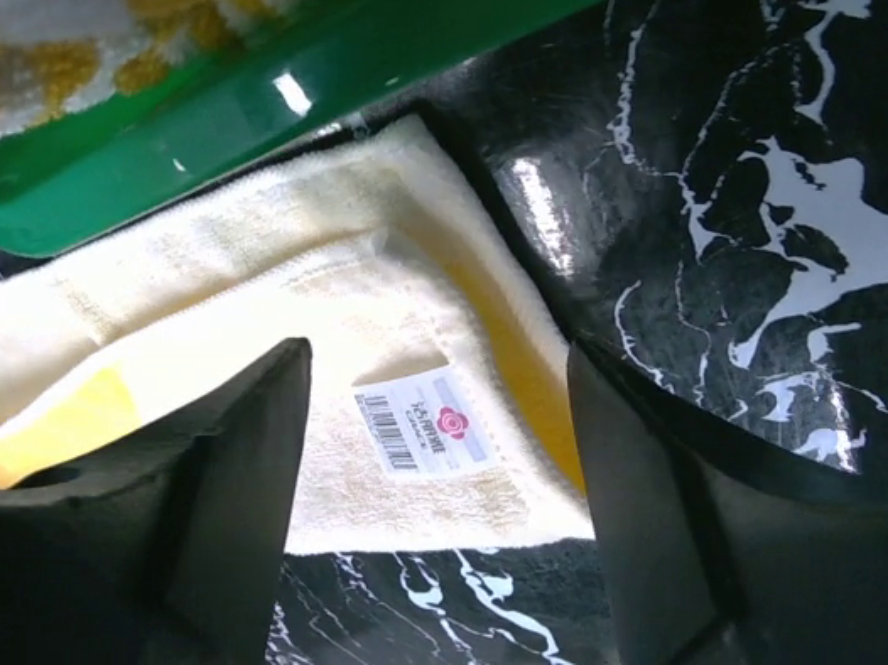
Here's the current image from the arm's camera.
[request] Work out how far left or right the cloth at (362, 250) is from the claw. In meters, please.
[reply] Maybe 0.018 m to the left.
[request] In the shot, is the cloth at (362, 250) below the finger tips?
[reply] No.
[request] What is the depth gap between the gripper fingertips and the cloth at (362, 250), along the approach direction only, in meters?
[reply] Roughly 0.025 m.
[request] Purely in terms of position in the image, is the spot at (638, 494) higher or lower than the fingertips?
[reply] In the image, the spot at (638, 494) appears lower than the fingertips.
